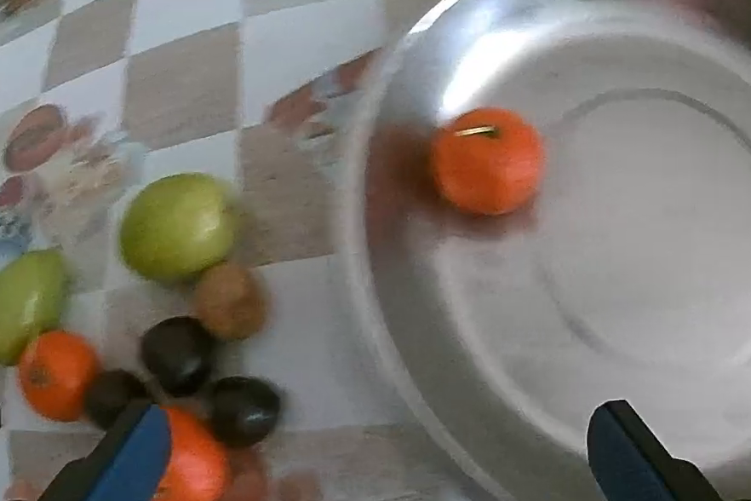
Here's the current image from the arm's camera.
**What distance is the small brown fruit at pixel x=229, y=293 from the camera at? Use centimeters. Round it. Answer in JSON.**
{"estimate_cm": 17}

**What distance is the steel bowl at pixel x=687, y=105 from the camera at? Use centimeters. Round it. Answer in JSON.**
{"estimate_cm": 18}

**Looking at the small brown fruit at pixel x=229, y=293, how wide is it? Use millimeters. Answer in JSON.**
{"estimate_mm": 24}

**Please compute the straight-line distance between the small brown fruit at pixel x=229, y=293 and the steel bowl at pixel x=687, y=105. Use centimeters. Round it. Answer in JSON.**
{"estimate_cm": 19}

